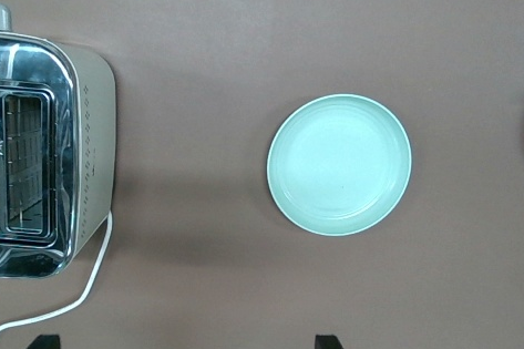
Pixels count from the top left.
As the camera sees it, how much left or right, up or down, and forward or back does the silver toaster seen at [48, 92] need to travel to get to the plate seen at [340, 153]?
1: right 335 millimeters, up 46 millimeters, forward 193 millimeters 2: left 335 millimeters, down 46 millimeters, forward 193 millimeters 3: left 335 millimeters, up 46 millimeters, forward 193 millimeters 4: right 335 millimeters, down 46 millimeters, forward 193 millimeters
4
Check this for me: is the plate seen at [340, 153] narrower than 350 millimeters?
1: Yes 2: No
1
